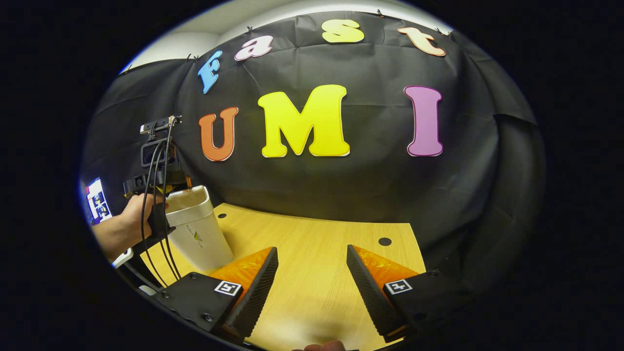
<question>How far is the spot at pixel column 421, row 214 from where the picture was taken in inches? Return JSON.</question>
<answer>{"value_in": 21.4}</answer>
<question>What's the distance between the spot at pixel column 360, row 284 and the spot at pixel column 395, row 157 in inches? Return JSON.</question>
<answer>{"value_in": 19.6}</answer>
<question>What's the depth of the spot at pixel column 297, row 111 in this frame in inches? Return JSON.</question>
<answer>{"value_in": 20.3}</answer>
